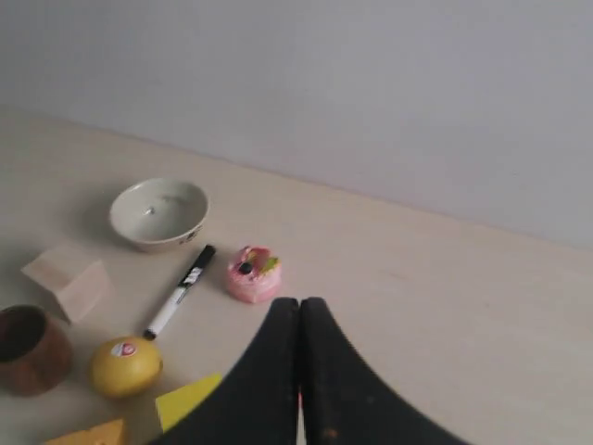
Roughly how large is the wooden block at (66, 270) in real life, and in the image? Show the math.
Real span ≈ 8.2 cm
Endpoints: (47, 250), (96, 302)
Span in the image = sqrt((96 - 47)^2 + (302 - 250)^2) = 71 px
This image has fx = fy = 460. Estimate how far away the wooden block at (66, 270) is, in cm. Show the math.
Depth = focal length * real span / span in the image = 460 * 8.2 / 71 = 53.1 cm
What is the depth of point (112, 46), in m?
0.70
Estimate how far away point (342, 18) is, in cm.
54.4
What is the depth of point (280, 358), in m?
0.09
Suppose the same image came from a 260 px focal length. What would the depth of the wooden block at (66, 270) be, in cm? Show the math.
Depth = focal length * real span / span in the image = 260 * 8.2 / 71 = 30.0 cm
